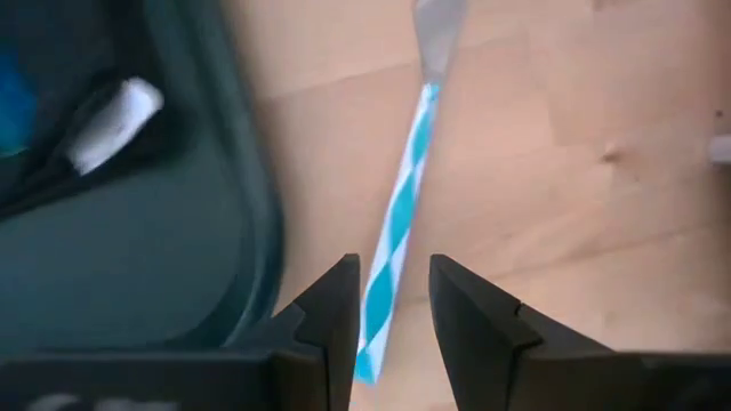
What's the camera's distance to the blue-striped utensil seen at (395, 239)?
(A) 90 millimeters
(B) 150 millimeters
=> (B) 150 millimeters
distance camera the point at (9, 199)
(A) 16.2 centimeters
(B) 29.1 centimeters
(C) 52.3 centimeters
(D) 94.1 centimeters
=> (A) 16.2 centimeters
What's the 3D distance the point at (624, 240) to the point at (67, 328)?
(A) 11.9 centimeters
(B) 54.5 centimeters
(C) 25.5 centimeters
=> (C) 25.5 centimeters
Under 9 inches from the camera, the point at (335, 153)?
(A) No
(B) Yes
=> (B) Yes
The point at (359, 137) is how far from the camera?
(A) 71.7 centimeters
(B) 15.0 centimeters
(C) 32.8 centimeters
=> (B) 15.0 centimeters
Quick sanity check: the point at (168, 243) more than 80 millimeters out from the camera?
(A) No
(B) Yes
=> (B) Yes
